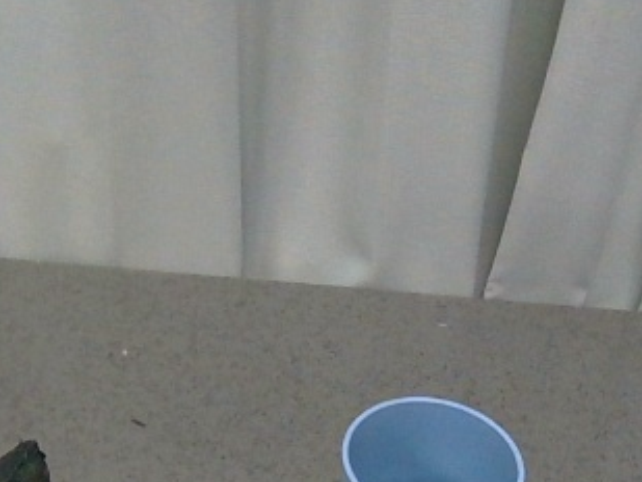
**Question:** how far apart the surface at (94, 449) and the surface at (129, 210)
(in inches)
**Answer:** approximately 9.0 inches

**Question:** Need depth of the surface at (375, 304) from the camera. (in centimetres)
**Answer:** approximately 65.2 centimetres

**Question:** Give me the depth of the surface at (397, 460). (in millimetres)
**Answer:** approximately 396 millimetres

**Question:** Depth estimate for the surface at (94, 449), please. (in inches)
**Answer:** approximately 19.3 inches

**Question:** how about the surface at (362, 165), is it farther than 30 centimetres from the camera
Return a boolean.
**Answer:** true

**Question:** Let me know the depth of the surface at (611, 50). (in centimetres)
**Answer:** approximately 55.7 centimetres

